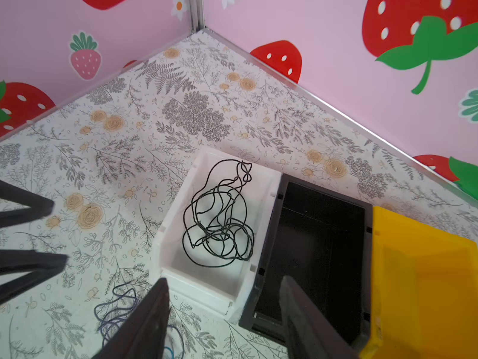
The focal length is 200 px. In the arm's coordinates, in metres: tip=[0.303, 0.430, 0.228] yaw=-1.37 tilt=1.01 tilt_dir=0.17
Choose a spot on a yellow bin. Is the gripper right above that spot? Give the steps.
Yellow bin: pixel (432, 314)
Going straight down, the gripper lands at: (217, 298)
Error right in the image ≈ 0.272 m
Error up in the image ≈ -0.020 m
Image right, in the arm's axes = (cos(yaw), sin(yaw)) = (cos(-1.37), sin(-1.37)) = (0.199, -0.980)
Image up, in the arm's axes = (-sin(yaw), cos(yaw)) = (0.980, 0.199)
Move = error right · image right + error up · image up = 0.272 · (0.199, -0.980) + (-0.020) · (0.980, 0.199) = (0.035, -0.271) m
Goal = tip + move = (0.303, 0.430) + (0.035, -0.271) = (0.338, 0.159) m
Distance to move = √(0.035² + (-0.271)²) = 0.273 m
Lined up (within 0.02 m)? 0.273 ≥ 0.02, so no
